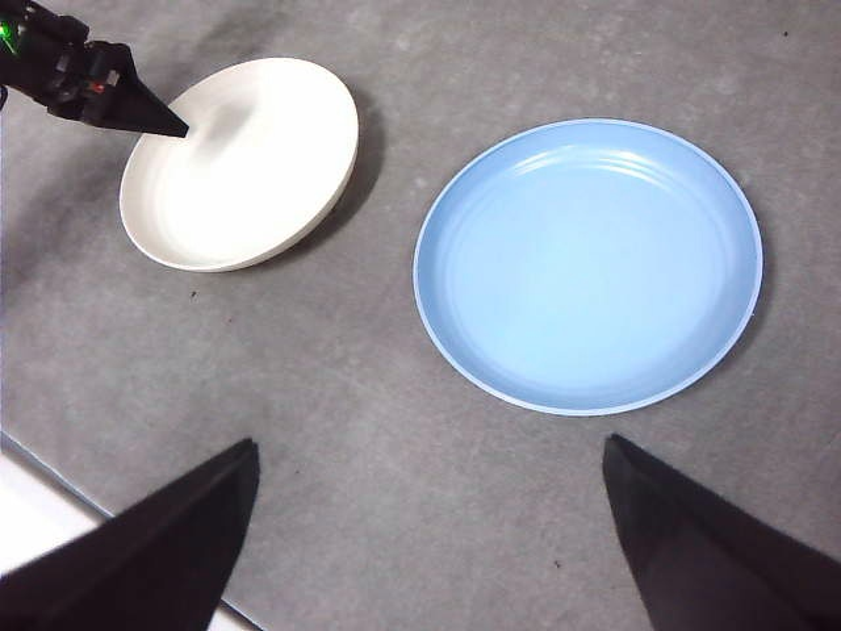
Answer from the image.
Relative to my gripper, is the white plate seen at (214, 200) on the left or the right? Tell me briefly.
Left!
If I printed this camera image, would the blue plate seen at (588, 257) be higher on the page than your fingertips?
Yes.
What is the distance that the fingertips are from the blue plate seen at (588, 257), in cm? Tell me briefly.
My estimate: 27.7cm.
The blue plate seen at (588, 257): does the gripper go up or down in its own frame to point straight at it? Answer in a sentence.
The gripper should go down.
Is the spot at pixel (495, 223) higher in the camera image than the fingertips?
Yes.
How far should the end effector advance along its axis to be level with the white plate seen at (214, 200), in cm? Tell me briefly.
About 36.4cm.
